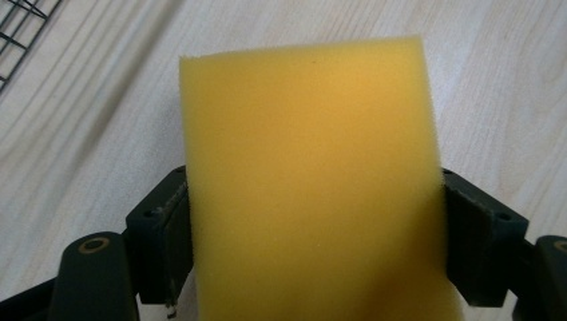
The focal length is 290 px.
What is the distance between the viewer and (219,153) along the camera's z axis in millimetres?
77

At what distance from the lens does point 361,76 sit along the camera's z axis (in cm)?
7.8

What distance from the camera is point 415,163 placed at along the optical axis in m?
0.078

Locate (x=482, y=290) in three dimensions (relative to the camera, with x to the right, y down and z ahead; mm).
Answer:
(47, 31, 69)

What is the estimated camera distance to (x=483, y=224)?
0.222 feet

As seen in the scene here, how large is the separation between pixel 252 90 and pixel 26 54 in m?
0.093

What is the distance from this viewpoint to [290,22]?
0.377ft

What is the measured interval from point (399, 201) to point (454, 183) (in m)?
0.018

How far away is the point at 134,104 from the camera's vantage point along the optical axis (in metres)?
0.108

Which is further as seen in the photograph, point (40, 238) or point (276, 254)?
point (40, 238)

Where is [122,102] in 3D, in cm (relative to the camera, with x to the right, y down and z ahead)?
(-6.0, -2.2, 10.7)

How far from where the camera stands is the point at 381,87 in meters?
0.078

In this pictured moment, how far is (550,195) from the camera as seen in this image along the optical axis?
4.64 inches

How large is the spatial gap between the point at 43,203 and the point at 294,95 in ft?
0.322

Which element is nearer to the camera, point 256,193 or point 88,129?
point 256,193

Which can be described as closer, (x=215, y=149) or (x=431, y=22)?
(x=215, y=149)

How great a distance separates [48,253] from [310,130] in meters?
0.103

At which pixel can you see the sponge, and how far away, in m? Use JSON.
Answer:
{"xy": [310, 181], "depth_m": 0.076}
